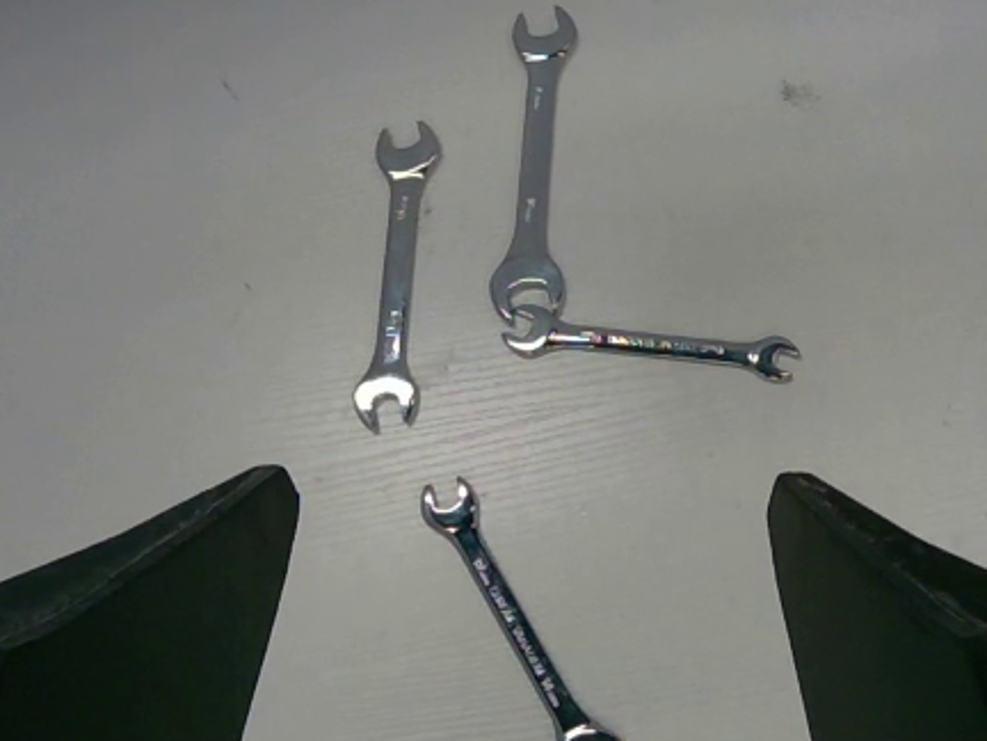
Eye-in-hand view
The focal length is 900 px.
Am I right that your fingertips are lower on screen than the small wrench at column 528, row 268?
yes
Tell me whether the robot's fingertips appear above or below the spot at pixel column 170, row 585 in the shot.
above
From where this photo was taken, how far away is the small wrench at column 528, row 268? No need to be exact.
43cm
